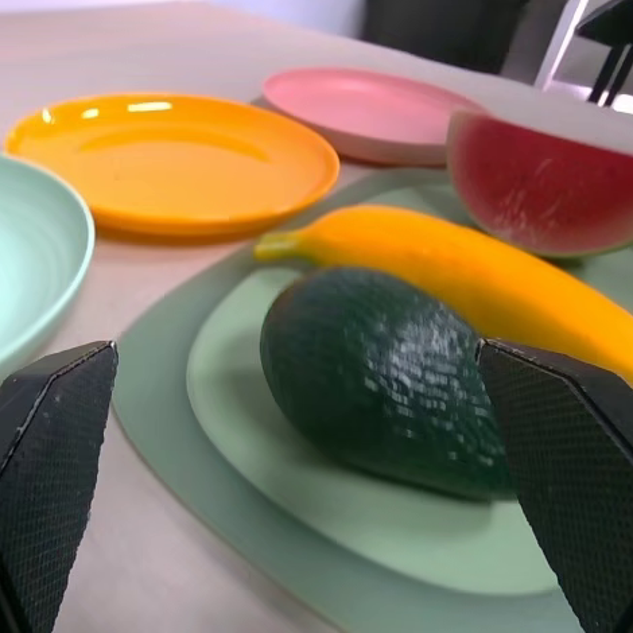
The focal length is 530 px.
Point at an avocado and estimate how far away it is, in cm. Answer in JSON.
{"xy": [372, 369], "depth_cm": 13.0}
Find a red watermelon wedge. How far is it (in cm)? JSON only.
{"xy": [560, 198], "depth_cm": 25.8}
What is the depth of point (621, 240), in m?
0.242
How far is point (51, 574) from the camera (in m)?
0.072
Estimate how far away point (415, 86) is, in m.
0.506
